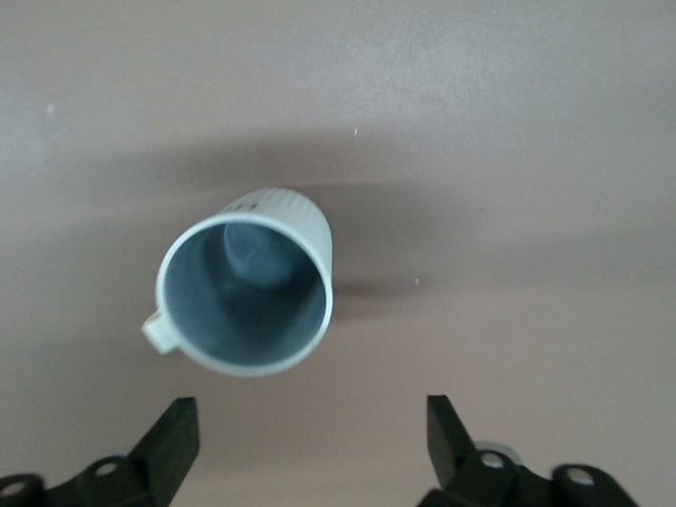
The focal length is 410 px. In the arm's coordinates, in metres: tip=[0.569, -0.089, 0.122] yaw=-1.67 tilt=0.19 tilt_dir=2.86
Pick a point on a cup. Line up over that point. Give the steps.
Cup: at (245, 290)
Spot straight below the gripper: (329, 283)
Error right in the image ≈ -0.056 m
Error up in the image ≈ 0.000 m
Image right, in the arm's axes = (cos(yaw), sin(yaw)) = (cos(-1.67), sin(-1.67)) = (-0.099, -0.995)
Image up, in the arm's axes = (-sin(yaw), cos(yaw)) = (0.995, -0.099)
Move = error right × image right + error up × image up = -0.056 × (-0.099, -0.995) + 0.000 × (0.995, -0.099) = (0.006, 0.056) m
New position = tip + move = (0.569, -0.089) + (0.006, 0.056) = (0.575, -0.033) m
Distance to move = √(0.006² + 0.056²) = 0.056 m
Lined up before the move (within 0.02 m)? 0.056 ≥ 0.02, so no
